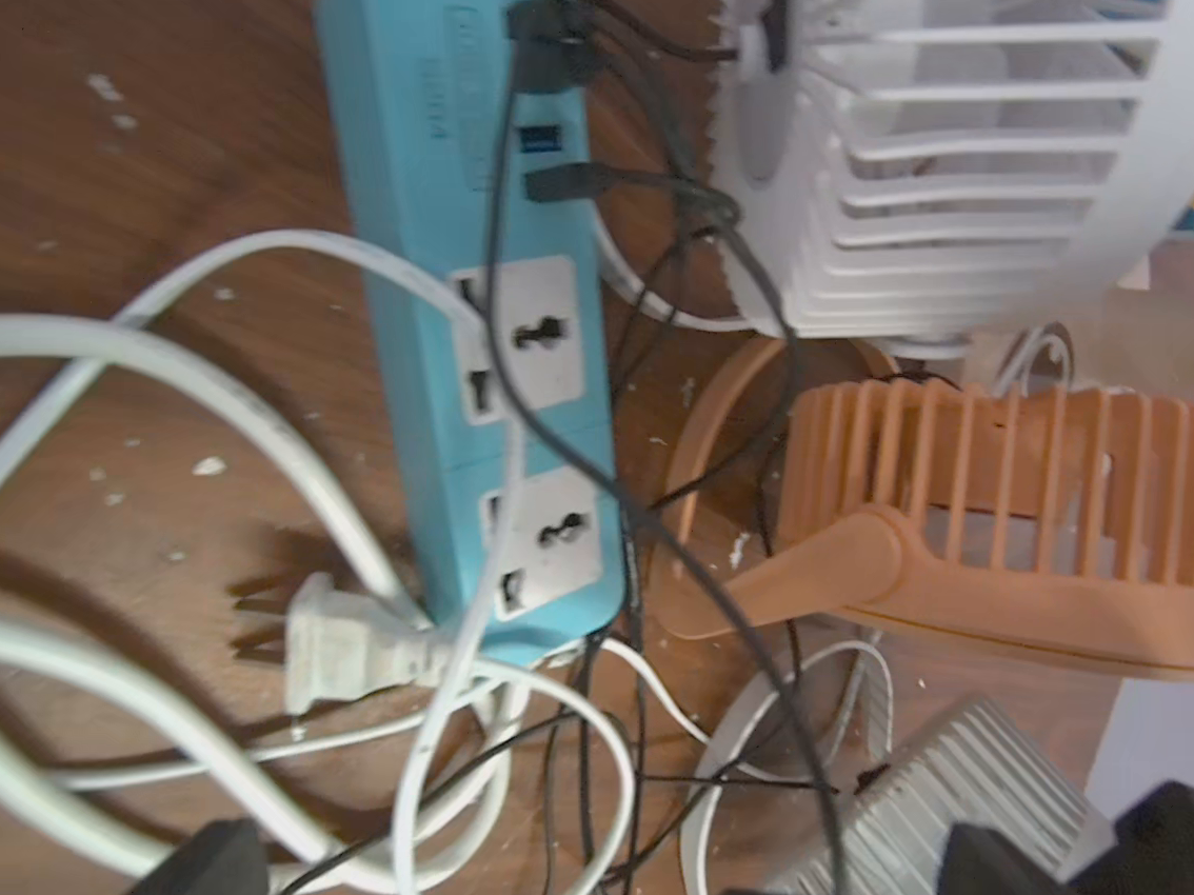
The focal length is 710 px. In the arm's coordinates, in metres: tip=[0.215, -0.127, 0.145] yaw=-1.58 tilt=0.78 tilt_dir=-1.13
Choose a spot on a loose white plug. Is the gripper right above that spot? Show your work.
Loose white plug: pixel (339, 635)
Spot straight below the gripper: (284, 553)
Offset right in the picture ≈ 0.004 m
Offset up in the picture ≈ -0.013 m
Picture right, in the arm's axes = (cos(yaw), sin(yaw)) = (cos(-1.58), sin(-1.58)) = (-0.009, -1.000)
Picture up, in the arm's axes = (-sin(yaw), cos(yaw)) = (1.000, -0.009)
Move = offset right × picture right + offset up × picture up = 0.004 × (-0.009, -1.000) + (-0.013) × (1.000, -0.009) = (-0.013, -0.004) m
New position = tip + move = (0.215, -0.127) + (-0.013, -0.004) = (0.202, -0.131) m
Length of the move = √((-0.013)² + (-0.004)²) = 0.014 m
Lined up (within 0.02 m)? 0.014 < 0.02, so yes
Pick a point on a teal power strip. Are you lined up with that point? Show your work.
Teal power strip: pixel (459, 364)
Spot straight below the gripper: (284, 553)
Offset right in the picture ≈ 0.032 m
Offset up in the picture ≈ 0.047 m
Picture right, in the arm's axes = (cos(yaw), sin(yaw)) = (cos(-1.58), sin(-1.58)) = (-0.009, -1.000)
Picture up, in the arm's axes = (-sin(yaw), cos(yaw)) = (1.000, -0.009)
Move = offset right × picture right + offset up × picture up = 0.032 × (-0.009, -1.000) + 0.047 × (1.000, -0.009) = (0.047, -0.032) m
New position = tip + move = (0.215, -0.127) + (0.047, -0.032) = (0.262, -0.159) m
Length of the move = √(0.047² + (-0.032)²) = 0.057 m
Lined up (within 0.02 m)? 0.057 ≥ 0.02, so no
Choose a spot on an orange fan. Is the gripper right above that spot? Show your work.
Orange fan: pixel (1005, 504)
Spot straight below the gripper: (284, 553)
Offset right in the picture ≈ 0.130 m
Offset up in the picture ≈ 0.014 m
Picture right, in the arm's axes = (cos(yaw), sin(yaw)) = (cos(-1.58), sin(-1.58)) = (-0.009, -1.000)
Picture up, in the arm's axes = (-sin(yaw), cos(yaw)) = (1.000, -0.009)
Move = offset right × picture right + offset up × picture up = 0.130 × (-0.009, -1.000) + 0.014 × (1.000, -0.009) = (0.013, -0.130) m
New position = tip + move = (0.215, -0.127) + (0.013, -0.130) = (0.228, -0.257) m
Length of the move = √(0.013² + (-0.130)²) = 0.131 m
Lined up (within 0.02 m)? 0.131 ≥ 0.02, so no
